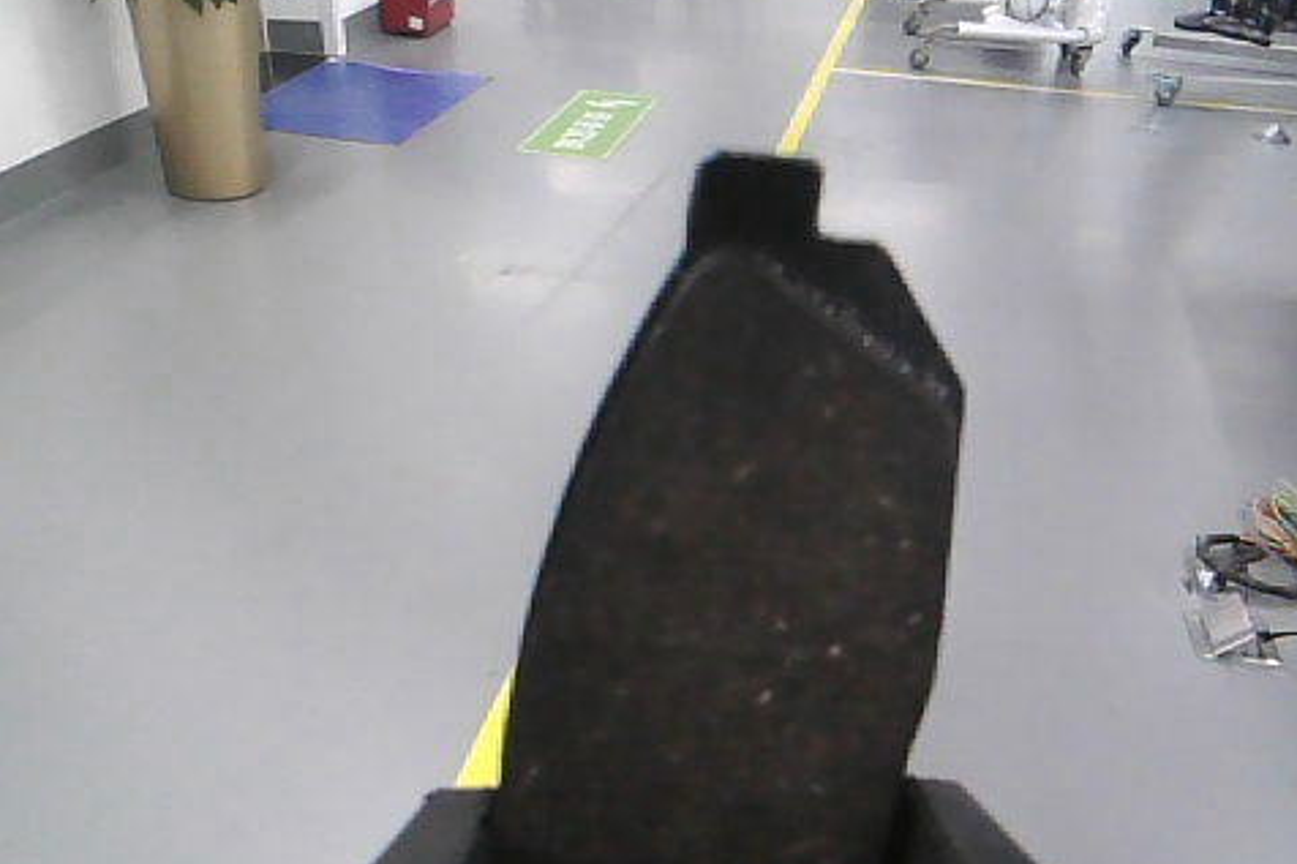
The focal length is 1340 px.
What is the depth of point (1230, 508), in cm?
234.7
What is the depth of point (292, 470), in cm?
228.6
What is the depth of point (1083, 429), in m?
2.583
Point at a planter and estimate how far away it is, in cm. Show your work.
Pixel: (194, 53)
Opposite edges: (194, 13), (202, 198)
Apparent size = √((202 - 194)² + (198 - 13)²) = 185 px
True size ≈ 43.6 cm
Distance = focal length × true size / apparent size = 1340 × 43.6 / 185 = 315.8 cm
